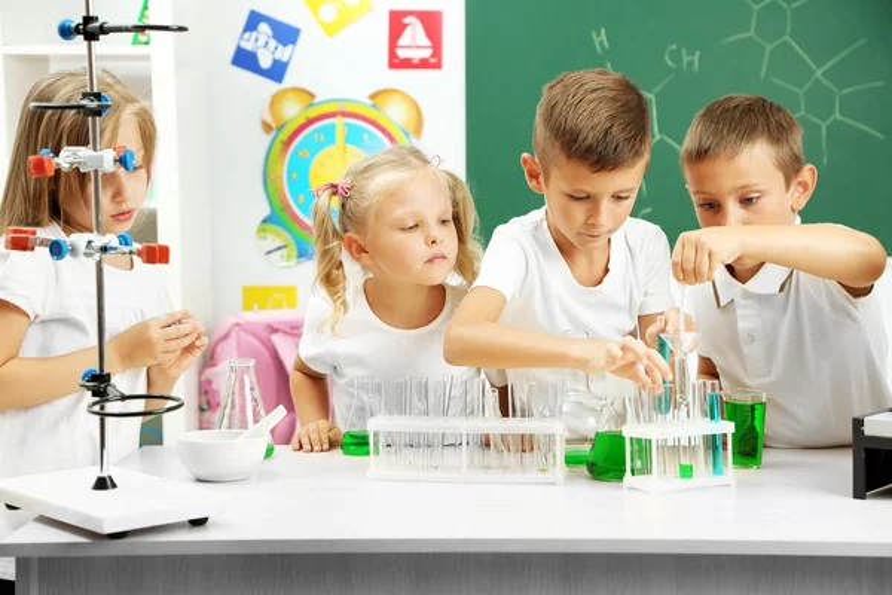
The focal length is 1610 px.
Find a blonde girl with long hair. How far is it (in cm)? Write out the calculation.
Location: (390, 289)
Edges: (321, 449), (425, 158)
Size in pixels = √((425 − 321)² + (449 − 158)²) = 309 px
Physical size ≈ 41.7 cm
Depth = focal length × physical size / size in pixels = 1610 × 41.7 / 309 = 217.3 cm
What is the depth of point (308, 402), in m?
2.21
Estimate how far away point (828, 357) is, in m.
2.05
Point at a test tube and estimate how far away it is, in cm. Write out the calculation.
Location: (715, 417)
Edges: (712, 381), (720, 475)
Size in pixels = √((720 − 712)² + (475 − 381)²) = 94 px
Physical size ≈ 10.5 cm
Depth = focal length × physical size / size in pixels = 1610 × 10.5 / 94 = 179.8 cm
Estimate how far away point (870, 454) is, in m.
1.71
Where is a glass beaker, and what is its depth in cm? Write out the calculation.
Location: (243, 400)
Edges: (235, 360), (263, 457)
Size in pixels = √((263 − 235)² + (457 − 360)²) = 101 px
Physical size ≈ 11.8 cm
Depth = focal length × physical size / size in pixels = 1610 × 11.8 / 101 = 188.1 cm
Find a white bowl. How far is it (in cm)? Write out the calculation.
Location: (220, 454)
Edges: (177, 452), (262, 455)
Size in pixels = √((262 − 177)² + (455 − 452)²) = 85 px
Physical size ≈ 9.5 cm
Depth = focal length × physical size / size in pixels = 1610 × 9.5 / 85 = 179.9 cm
